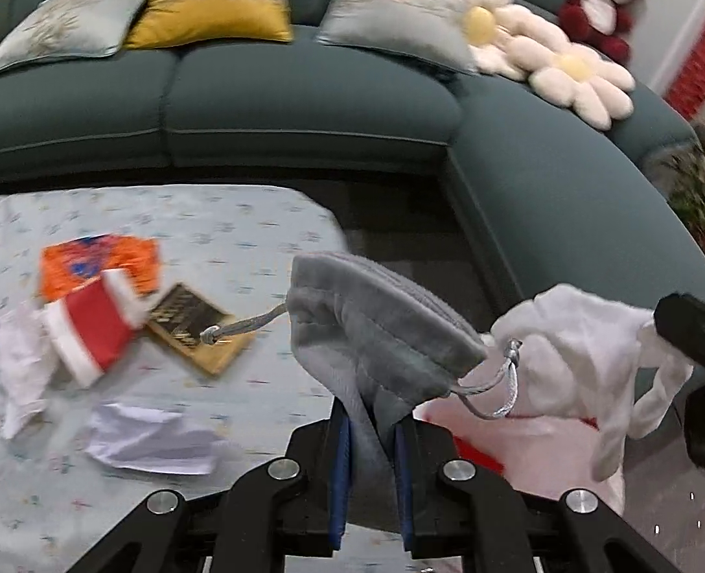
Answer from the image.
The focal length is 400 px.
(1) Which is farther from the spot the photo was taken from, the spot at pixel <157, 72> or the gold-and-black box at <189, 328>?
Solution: the spot at pixel <157, 72>
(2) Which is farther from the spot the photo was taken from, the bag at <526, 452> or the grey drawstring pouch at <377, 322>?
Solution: the bag
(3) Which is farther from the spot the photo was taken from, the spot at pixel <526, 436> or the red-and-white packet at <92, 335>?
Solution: the spot at pixel <526, 436>
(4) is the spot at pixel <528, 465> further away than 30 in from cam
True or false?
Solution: false
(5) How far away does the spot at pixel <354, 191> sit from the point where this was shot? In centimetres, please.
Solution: 120.8 cm
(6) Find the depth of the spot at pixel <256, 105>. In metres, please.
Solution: 0.764 m
